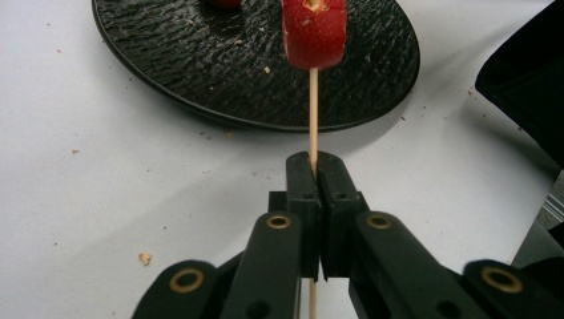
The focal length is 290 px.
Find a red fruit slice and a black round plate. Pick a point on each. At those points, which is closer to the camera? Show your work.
Red fruit slice: at (314, 17), depth ≈ 8.2 cm
Black round plate: at (202, 51), depth ≈ 16.7 cm
Depths: 8.2 < 16.7
Closer: red fruit slice
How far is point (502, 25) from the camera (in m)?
0.296
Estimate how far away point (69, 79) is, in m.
0.153
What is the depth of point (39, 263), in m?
0.108
